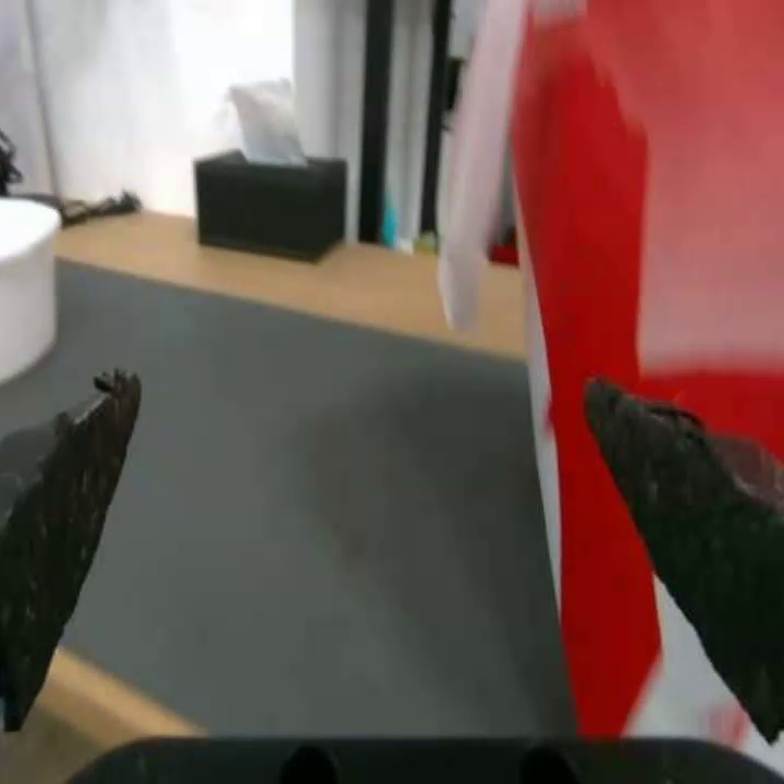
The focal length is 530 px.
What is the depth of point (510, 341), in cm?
59.2
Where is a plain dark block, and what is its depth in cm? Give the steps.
Location: (277, 210)
Edge pixels: (198, 200), (344, 211)
Span in pixels = √((344 − 198)² + (211 − 200)²) = 146 px
Physical span ≈ 22.0 cm
Depth = focal length × physical span ÷ span in pixels = 530 × 22.0 ÷ 146 = 79.9 cm
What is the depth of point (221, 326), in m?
0.609
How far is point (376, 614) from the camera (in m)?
0.321
